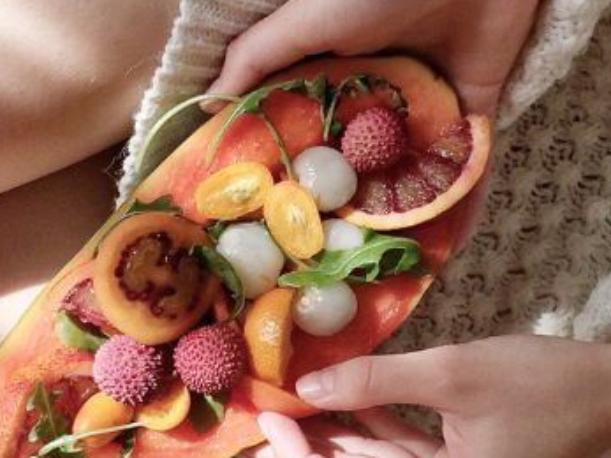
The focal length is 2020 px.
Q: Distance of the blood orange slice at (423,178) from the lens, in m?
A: 0.958 metres from the camera.
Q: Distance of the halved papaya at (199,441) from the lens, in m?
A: 0.959 metres from the camera.
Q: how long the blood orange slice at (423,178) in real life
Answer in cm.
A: 7.8 centimetres end to end.
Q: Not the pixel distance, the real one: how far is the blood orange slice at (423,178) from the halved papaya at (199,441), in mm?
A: About 164 millimetres apart.
